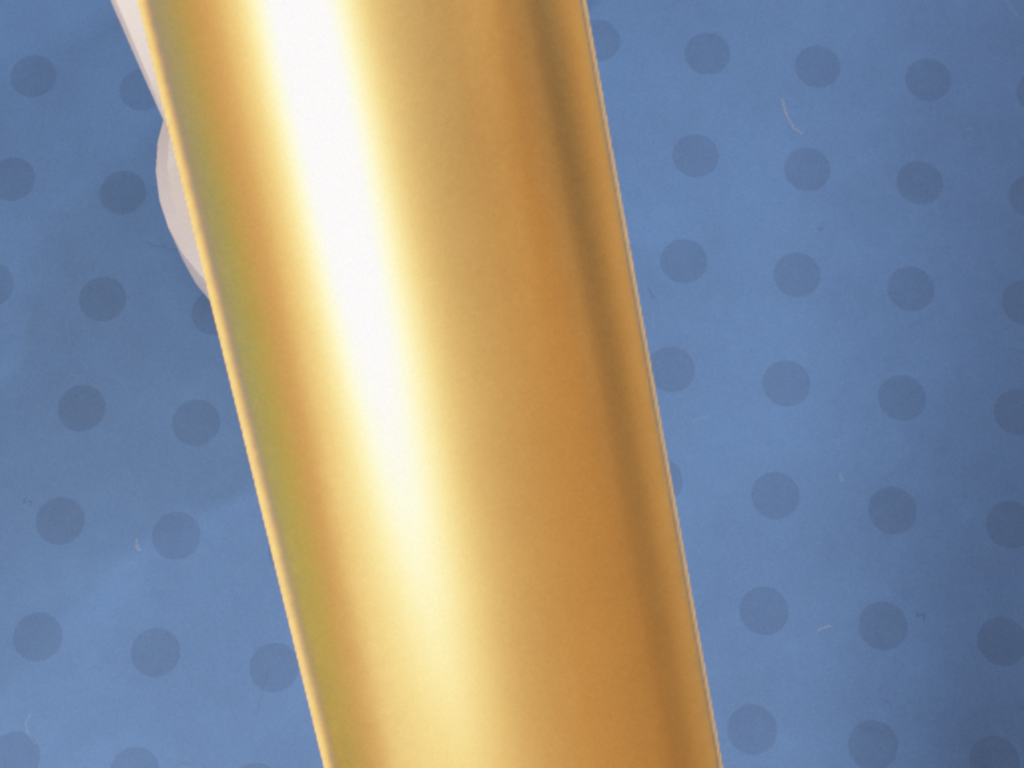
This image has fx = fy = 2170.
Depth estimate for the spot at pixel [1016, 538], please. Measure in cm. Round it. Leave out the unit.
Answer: 65
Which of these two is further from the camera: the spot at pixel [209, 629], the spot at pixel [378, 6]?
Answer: spot at pixel [209, 629]
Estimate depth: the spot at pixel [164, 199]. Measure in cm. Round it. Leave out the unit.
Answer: 64
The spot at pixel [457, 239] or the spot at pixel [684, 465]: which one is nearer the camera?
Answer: spot at pixel [457, 239]
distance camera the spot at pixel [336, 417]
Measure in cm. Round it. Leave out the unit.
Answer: 30
